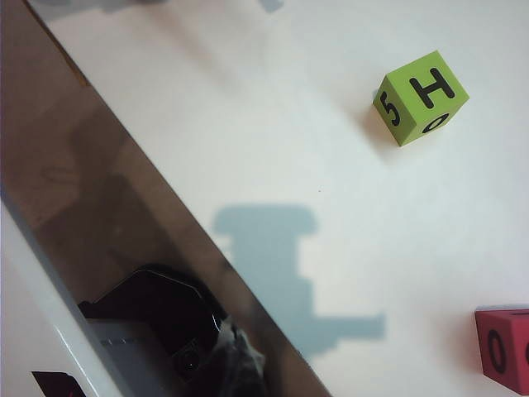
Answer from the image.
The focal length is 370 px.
Using only one horizontal arrow key, which one, left or right, walks a crosshair from the green block at (421, 94) onto the red block at (502, 328)?
Answer: right
If a bug swapped left and right in a detector, which object would it wrongly call the left one, the green block at (421, 94) or the red block at (502, 328)?
Answer: the red block
